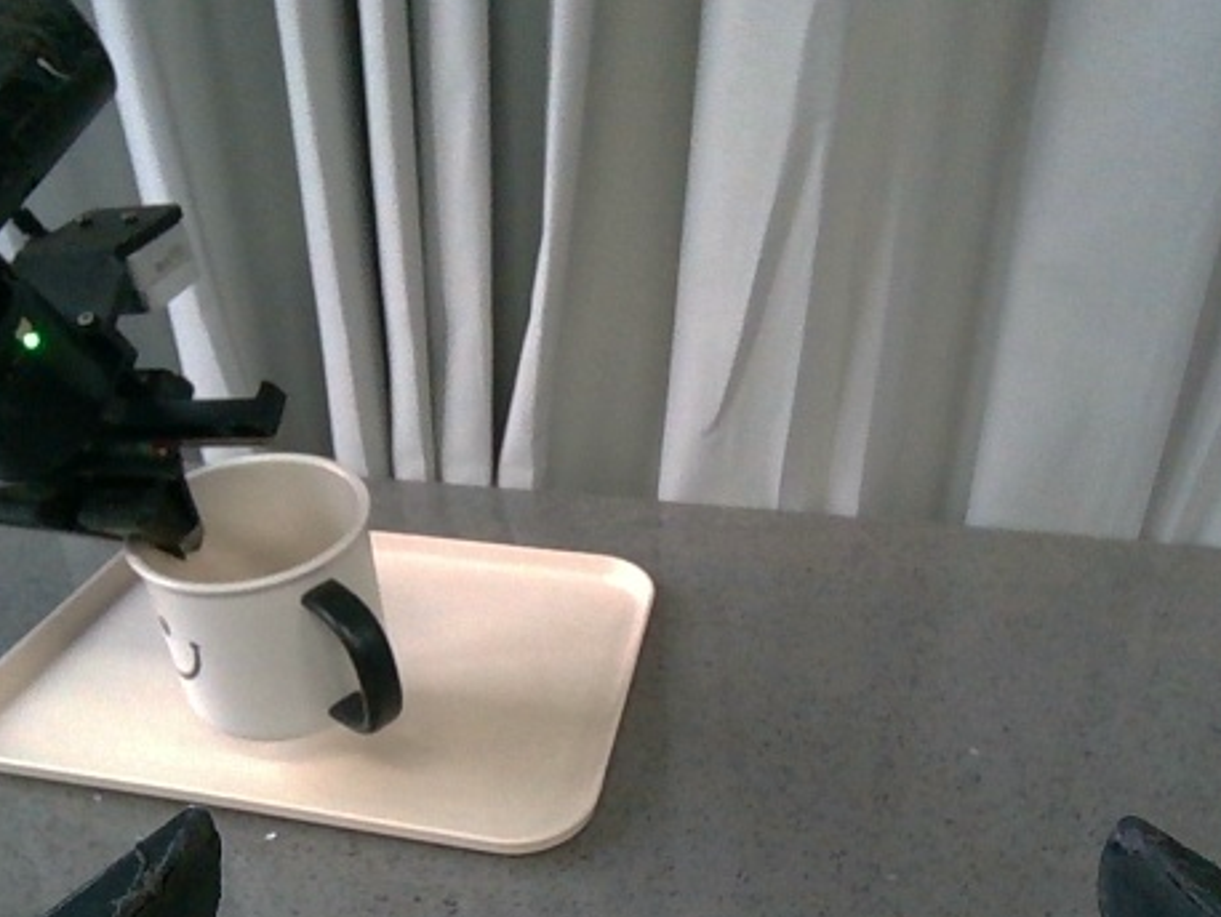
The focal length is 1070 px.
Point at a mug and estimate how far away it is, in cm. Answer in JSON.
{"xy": [267, 614], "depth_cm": 40.9}
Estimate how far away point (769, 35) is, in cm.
49.9
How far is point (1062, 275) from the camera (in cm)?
55.6
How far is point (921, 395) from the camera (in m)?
0.633
